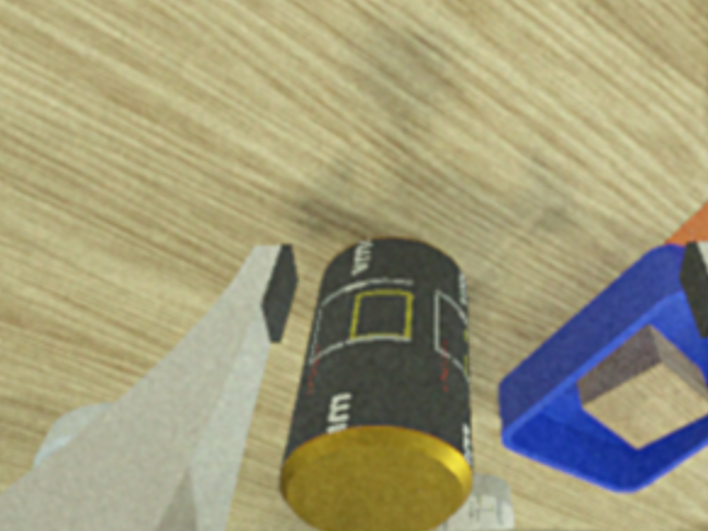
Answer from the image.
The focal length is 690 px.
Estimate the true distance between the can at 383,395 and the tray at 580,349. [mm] 130 mm
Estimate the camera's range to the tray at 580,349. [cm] 35 cm
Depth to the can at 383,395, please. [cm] 27 cm
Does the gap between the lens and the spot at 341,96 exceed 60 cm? no
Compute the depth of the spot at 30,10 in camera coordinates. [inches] 11 in
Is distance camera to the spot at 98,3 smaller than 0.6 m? yes
